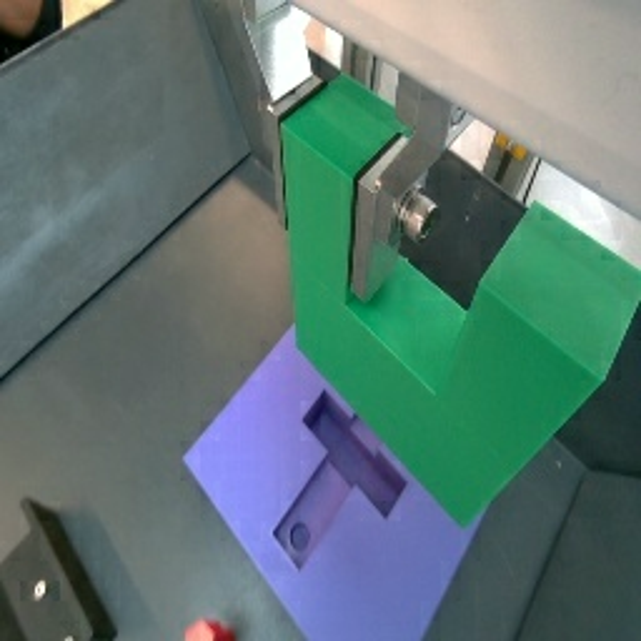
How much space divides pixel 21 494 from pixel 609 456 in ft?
1.981

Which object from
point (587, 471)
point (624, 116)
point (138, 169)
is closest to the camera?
point (624, 116)

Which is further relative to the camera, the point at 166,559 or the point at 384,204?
the point at 166,559

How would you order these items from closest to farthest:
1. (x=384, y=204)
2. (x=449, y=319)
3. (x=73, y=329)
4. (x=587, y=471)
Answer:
(x=384, y=204)
(x=449, y=319)
(x=587, y=471)
(x=73, y=329)

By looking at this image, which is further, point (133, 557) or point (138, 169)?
point (138, 169)

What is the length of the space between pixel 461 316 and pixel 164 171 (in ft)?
1.630

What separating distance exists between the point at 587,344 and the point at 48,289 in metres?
0.544

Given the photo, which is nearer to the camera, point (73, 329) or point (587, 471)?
point (587, 471)

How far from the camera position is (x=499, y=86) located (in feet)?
0.224

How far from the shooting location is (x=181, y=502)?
1.327 feet

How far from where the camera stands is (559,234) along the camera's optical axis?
9.9cm

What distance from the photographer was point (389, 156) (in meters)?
0.112

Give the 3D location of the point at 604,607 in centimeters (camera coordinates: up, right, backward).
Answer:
(-18.2, 24.6, -32.7)

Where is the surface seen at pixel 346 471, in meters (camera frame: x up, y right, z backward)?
(-0.118, 0.034, -0.403)

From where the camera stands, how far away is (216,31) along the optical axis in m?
0.543

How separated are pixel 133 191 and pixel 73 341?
16.4 cm

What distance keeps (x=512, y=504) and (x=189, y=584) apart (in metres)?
0.331

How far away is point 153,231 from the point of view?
20.99 inches

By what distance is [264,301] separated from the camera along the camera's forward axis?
50.0 centimetres

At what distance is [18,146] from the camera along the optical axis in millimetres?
454

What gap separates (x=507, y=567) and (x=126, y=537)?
37.9 centimetres

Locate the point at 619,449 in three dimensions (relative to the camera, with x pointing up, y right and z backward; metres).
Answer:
(-0.094, 0.295, -0.373)

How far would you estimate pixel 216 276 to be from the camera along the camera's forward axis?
0.515 m
